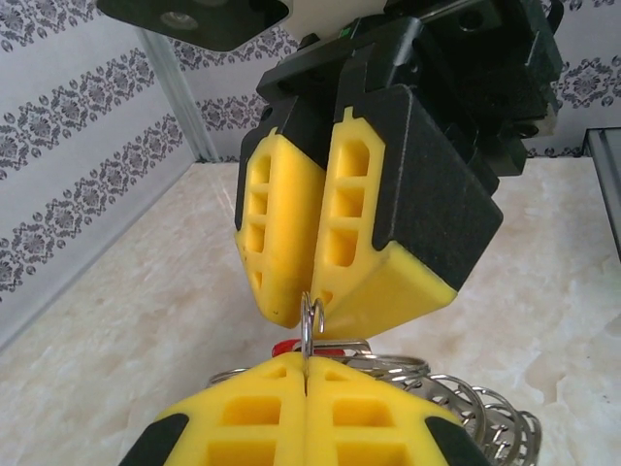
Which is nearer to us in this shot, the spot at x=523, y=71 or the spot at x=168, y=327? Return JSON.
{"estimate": "spot at x=523, y=71"}
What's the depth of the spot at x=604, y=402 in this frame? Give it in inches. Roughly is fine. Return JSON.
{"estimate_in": 12}
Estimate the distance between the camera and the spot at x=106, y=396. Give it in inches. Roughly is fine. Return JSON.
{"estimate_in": 16}
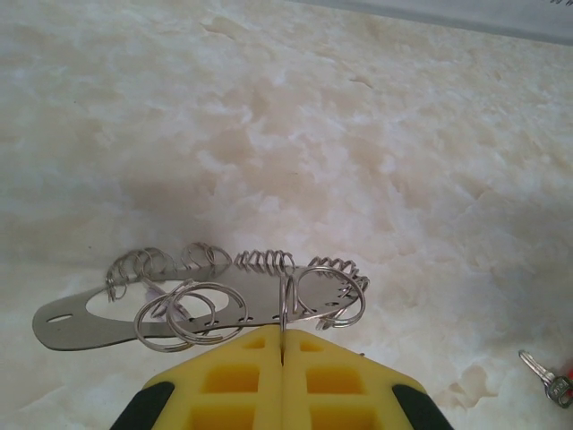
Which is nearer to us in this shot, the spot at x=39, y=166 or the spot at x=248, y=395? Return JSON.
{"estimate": "spot at x=248, y=395"}
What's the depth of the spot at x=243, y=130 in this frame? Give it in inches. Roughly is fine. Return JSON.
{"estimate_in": 12}
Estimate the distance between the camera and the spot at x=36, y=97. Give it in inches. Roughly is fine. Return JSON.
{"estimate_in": 11}
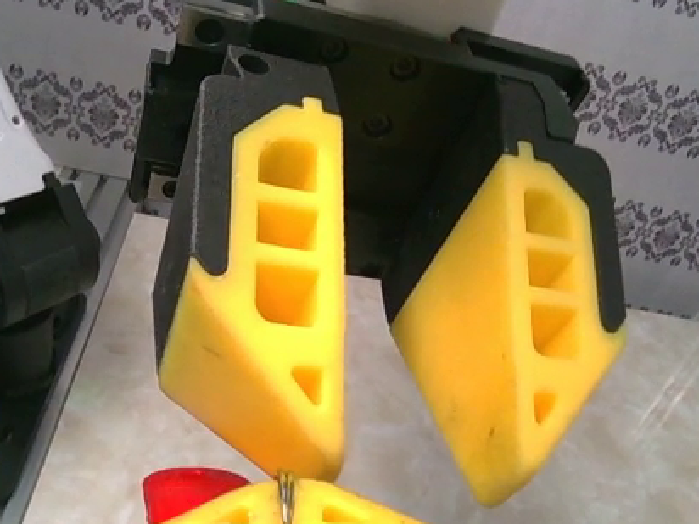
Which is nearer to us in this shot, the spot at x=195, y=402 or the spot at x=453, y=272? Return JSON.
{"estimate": "spot at x=195, y=402"}
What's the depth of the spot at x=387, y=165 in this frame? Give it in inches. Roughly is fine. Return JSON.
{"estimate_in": 6}
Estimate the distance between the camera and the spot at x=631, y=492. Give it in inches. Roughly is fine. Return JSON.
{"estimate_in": 21}
